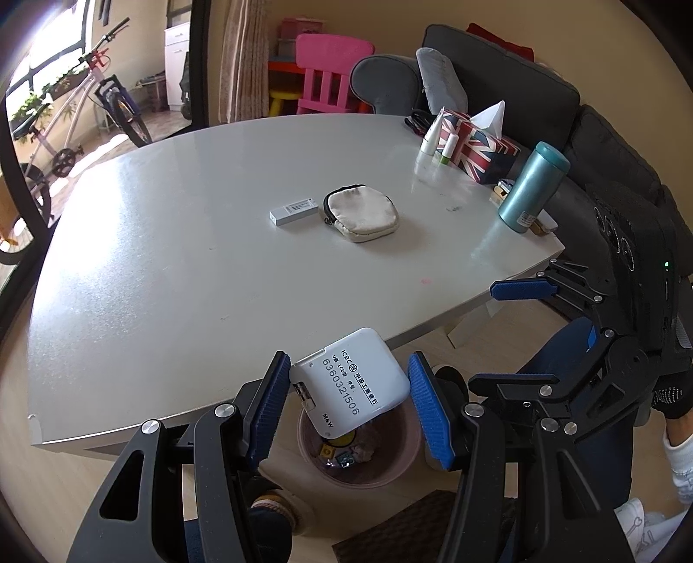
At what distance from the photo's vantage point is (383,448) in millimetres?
513

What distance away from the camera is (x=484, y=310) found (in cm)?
61.2

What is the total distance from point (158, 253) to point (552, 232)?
0.670m

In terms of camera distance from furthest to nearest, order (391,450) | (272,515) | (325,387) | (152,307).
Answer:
(391,450)
(272,515)
(152,307)
(325,387)

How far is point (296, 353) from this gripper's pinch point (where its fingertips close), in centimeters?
9.2

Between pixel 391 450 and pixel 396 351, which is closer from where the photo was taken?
pixel 391 450

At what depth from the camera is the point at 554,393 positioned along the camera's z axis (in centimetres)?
10.0

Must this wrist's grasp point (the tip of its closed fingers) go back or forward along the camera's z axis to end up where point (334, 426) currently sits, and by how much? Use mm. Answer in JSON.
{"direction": "back", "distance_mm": 26}

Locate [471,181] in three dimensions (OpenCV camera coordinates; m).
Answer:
(0.240, -0.221, 0.452)

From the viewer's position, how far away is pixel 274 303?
0.760 feet

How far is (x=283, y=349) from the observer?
210 mm

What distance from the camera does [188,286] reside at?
0.223 meters

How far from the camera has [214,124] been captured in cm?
117.9

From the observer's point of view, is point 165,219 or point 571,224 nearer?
point 165,219

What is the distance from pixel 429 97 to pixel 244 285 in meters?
0.751

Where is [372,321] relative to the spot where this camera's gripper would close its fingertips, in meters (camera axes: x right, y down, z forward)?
(0.021, -0.010, 0.109)

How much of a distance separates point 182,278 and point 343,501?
57.4 cm

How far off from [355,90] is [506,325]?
37.69 inches

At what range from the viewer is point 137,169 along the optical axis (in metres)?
0.320

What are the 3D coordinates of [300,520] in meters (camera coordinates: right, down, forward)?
(-0.097, 0.448, 0.377)

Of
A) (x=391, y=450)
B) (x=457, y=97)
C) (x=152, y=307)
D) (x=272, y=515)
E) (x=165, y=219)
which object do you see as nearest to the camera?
(x=152, y=307)

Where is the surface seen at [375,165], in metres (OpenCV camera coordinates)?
(0.043, -0.213, 0.406)

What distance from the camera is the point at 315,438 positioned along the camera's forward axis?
53.6 cm

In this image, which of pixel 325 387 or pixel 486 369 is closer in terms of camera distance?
pixel 325 387

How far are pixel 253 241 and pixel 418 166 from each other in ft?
1.098

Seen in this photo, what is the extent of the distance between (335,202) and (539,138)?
122.0cm

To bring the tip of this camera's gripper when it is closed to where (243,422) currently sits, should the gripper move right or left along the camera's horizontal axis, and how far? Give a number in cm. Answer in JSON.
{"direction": "left", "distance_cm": 3.4}
